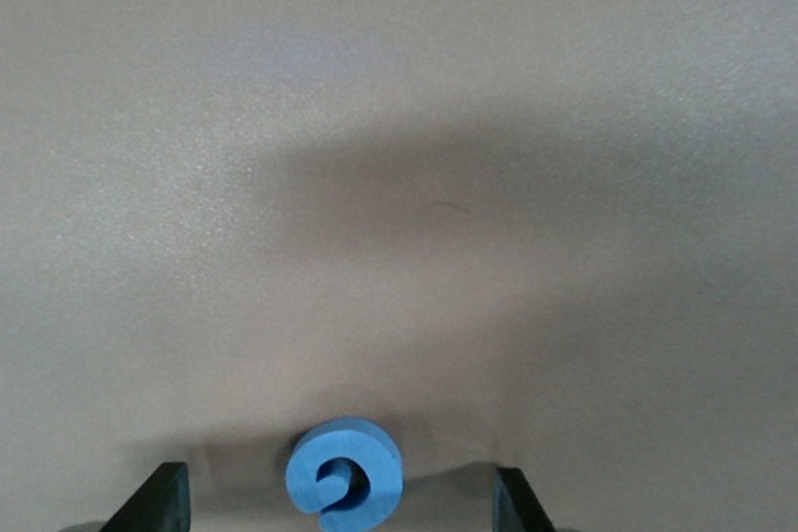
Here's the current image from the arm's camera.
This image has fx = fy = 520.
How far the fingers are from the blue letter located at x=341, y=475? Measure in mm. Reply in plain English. The blue letter located at x=341, y=475 lies roughly 24 millimeters from the fingertips.
